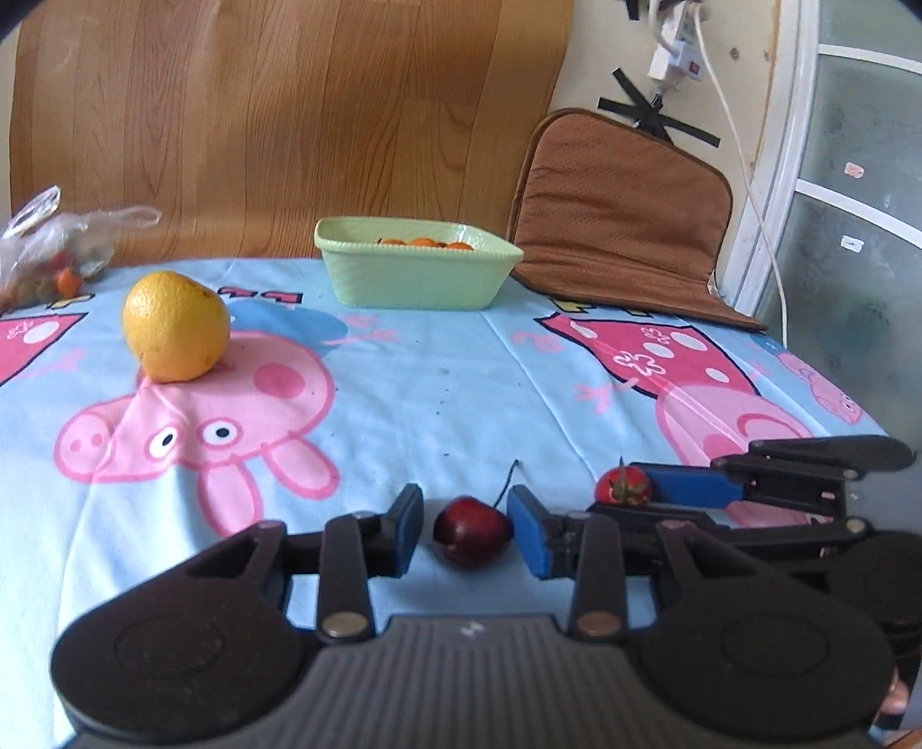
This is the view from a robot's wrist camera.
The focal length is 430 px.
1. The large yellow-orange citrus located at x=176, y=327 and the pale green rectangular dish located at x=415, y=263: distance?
Close to 182 mm.
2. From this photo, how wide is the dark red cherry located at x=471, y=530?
Roughly 26 mm.
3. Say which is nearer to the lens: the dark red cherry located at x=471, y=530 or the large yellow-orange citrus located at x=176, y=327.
The dark red cherry sits closer.
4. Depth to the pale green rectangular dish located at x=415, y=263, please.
About 309 mm.
